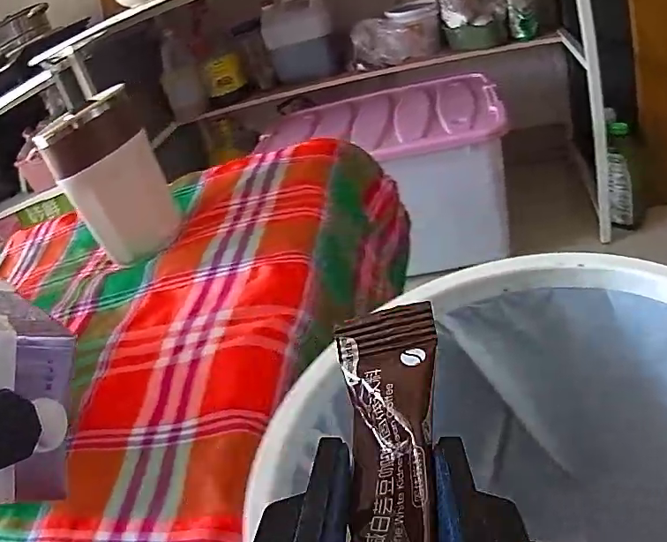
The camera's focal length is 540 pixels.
From the camera's viewpoint, the farther of the brown coffee sachet at [389, 478] and the point at [269, 79] is the point at [269, 79].
The distance from the camera to the point at [356, 91] comes out to 1.300 m.
The z-distance from the camera to the point at [657, 480] is 0.240 m.
